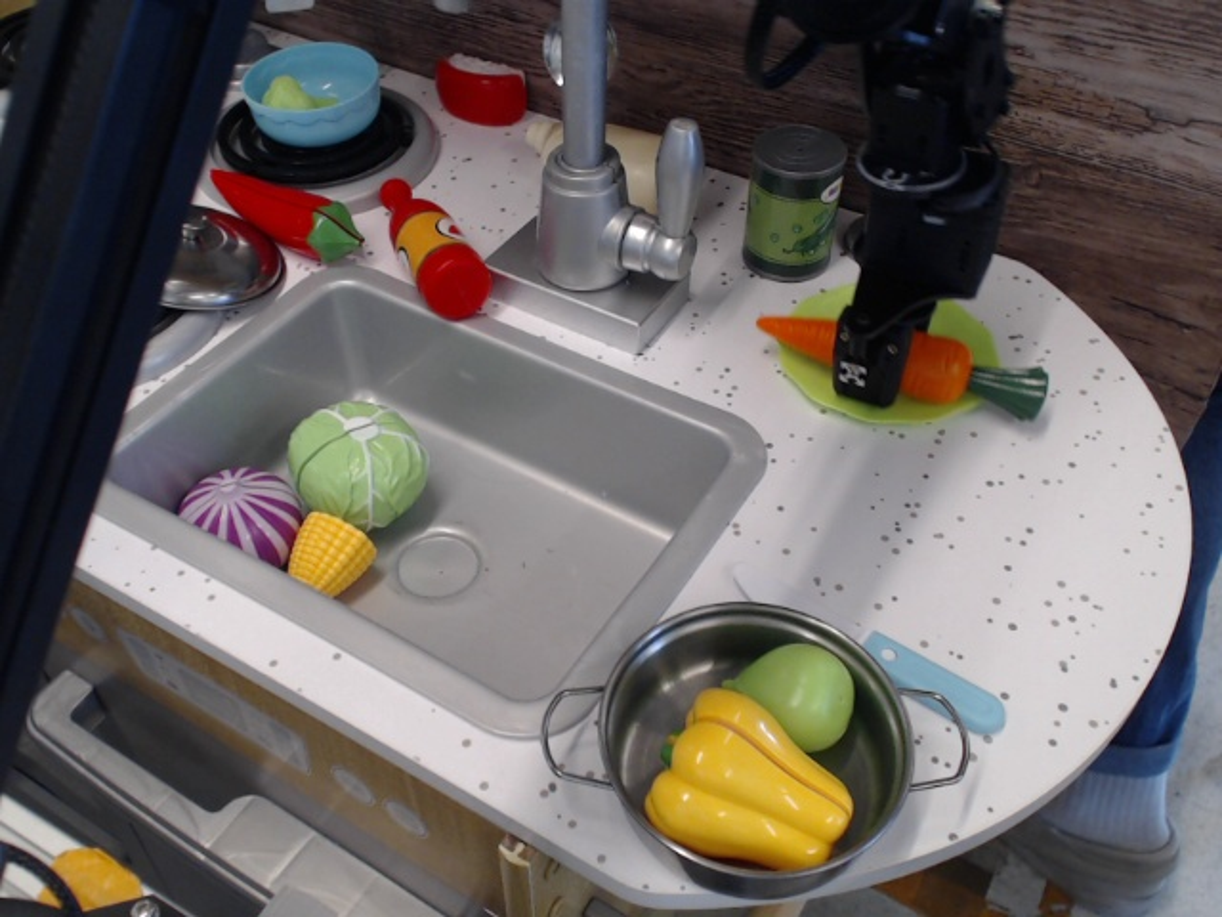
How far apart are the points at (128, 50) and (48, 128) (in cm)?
1.5
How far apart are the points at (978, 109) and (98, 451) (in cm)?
33.9
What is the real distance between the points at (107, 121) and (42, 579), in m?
0.070
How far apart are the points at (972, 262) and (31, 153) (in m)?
0.366
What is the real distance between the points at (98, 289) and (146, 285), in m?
0.008
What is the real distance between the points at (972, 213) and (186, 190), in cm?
33.5
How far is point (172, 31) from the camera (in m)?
0.149
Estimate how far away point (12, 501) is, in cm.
16.2
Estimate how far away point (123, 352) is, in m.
0.166
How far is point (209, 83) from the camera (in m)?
0.157
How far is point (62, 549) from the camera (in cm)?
17.4
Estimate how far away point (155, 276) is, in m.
0.164
